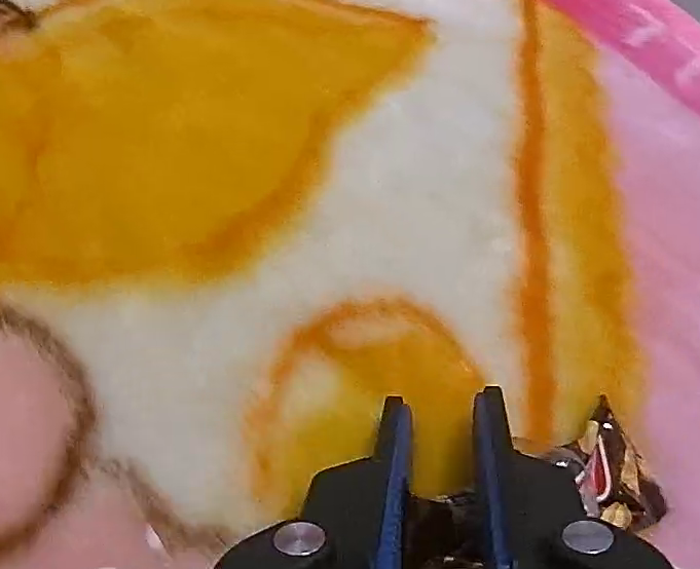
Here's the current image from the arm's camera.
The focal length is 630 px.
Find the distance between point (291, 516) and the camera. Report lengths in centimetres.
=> The camera is separated from point (291, 516) by 11.0 centimetres.
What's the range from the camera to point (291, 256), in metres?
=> The depth of point (291, 256) is 0.144 metres.
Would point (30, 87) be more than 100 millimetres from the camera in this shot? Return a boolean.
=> true
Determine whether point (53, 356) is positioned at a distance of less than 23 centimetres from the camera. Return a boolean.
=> true
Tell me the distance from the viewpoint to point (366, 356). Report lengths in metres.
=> The distance from the camera to point (366, 356) is 0.133 metres.
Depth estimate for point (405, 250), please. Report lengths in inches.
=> Relative to the camera, point (405, 250) sits at a depth of 6.0 inches.
